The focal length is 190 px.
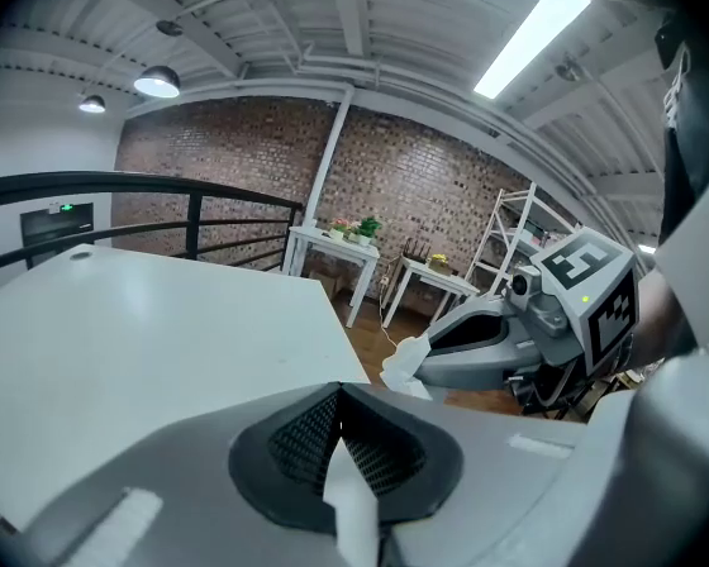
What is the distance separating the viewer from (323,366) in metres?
0.277

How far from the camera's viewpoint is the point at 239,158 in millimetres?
2177

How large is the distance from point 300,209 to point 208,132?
2107 mm

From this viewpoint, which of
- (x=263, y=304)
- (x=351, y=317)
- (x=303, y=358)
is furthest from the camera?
(x=351, y=317)

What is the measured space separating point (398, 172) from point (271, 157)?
1.648 m

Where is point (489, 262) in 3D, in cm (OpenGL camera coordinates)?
(178.5, 28.8, -227.5)

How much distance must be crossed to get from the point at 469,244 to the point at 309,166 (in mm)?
2252

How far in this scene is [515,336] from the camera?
0.121 metres

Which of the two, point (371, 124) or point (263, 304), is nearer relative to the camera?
point (263, 304)

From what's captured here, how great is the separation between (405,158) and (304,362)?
2.517 metres

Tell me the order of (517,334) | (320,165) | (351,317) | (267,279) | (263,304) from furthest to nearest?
(320,165), (351,317), (267,279), (263,304), (517,334)

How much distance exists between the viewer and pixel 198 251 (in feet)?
3.115

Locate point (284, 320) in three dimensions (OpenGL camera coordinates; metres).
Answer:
(-0.136, -0.072, -0.353)

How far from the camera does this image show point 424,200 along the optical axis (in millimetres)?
2183

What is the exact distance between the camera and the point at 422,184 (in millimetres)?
2133

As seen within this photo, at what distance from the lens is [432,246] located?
7.619ft

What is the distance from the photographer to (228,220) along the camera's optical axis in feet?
3.793

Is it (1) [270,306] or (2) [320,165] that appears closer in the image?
(1) [270,306]

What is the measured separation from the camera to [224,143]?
2.110 m

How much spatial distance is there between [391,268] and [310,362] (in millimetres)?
2271

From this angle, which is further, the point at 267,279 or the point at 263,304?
the point at 267,279

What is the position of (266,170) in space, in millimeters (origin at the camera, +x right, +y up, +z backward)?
(-1154, 1533, -2221)

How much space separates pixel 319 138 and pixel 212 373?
273.3 cm
